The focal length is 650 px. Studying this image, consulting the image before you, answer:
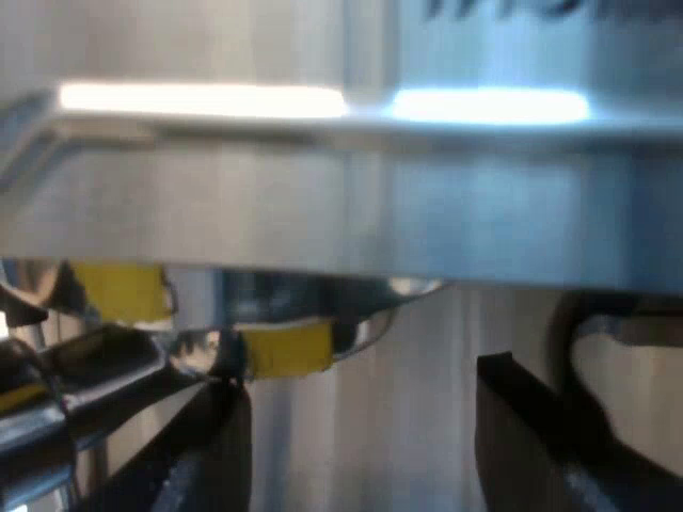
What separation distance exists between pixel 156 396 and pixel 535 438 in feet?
0.471

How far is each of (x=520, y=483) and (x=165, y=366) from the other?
0.438 feet

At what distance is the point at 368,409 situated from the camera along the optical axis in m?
0.205

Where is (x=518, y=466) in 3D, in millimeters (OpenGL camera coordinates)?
(24, -29, -96)

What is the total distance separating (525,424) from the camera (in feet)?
0.299

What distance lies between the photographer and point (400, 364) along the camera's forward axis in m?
0.201

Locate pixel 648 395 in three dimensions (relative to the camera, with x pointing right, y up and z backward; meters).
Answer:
(0.087, -0.038, -0.193)

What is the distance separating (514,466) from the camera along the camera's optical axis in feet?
0.317

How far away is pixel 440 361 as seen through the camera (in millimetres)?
201

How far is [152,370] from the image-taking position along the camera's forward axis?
0.199 m

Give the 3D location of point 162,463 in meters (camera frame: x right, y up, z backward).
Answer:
(-0.024, -0.025, -0.085)

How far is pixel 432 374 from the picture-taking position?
0.202 meters

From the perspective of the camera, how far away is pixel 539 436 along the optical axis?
87mm

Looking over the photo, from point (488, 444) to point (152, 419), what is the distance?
0.132 meters

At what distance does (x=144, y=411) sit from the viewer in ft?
0.671
